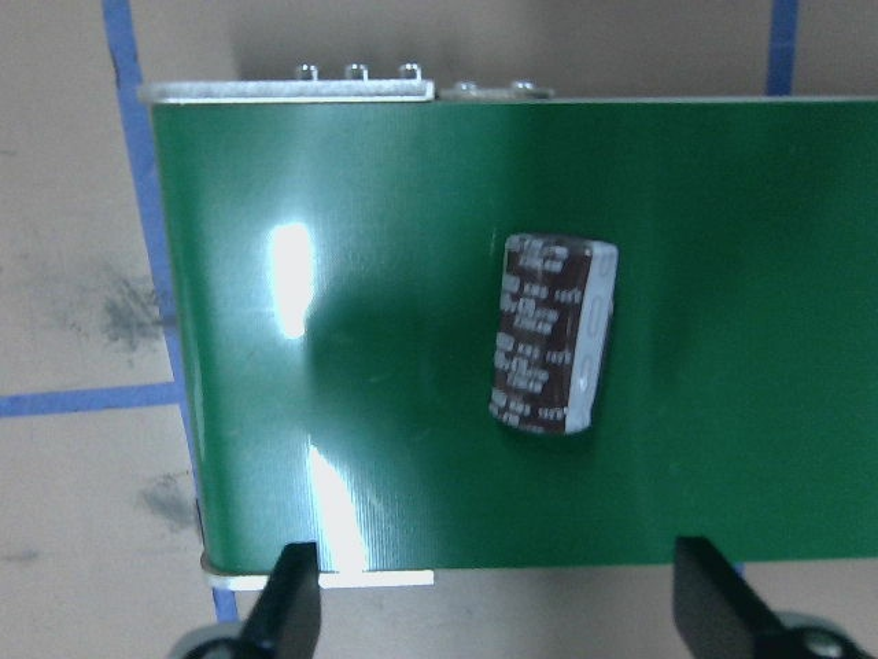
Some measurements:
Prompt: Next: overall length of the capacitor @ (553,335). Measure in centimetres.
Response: Approx. 6.1 centimetres

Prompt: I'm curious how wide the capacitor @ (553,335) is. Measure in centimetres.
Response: Approx. 3.3 centimetres

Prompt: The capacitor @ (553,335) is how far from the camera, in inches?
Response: Approx. 7.3 inches

